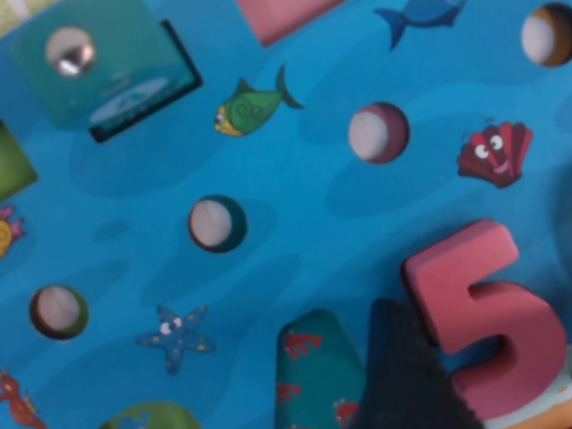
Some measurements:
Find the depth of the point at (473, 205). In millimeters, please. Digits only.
118
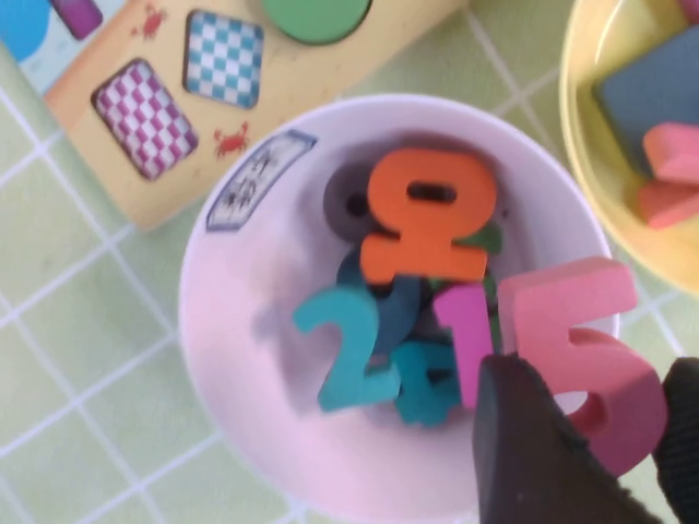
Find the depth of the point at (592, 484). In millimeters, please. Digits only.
72
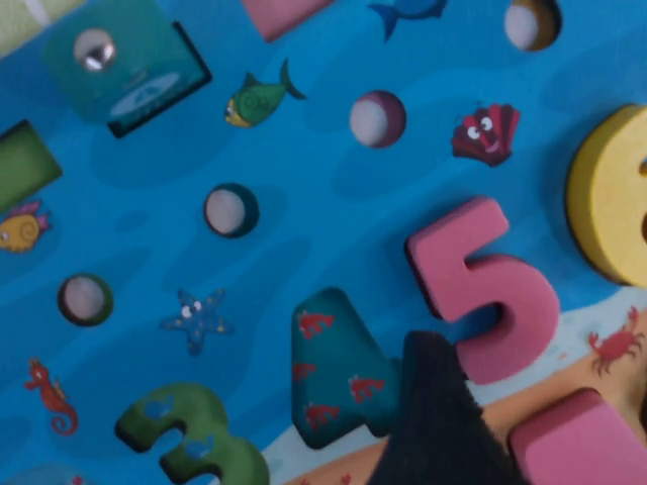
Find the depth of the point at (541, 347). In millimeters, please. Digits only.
142
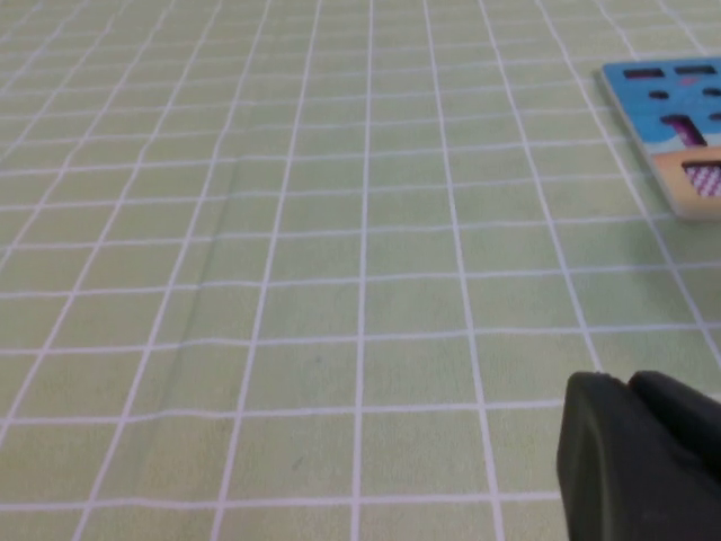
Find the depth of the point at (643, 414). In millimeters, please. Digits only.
96
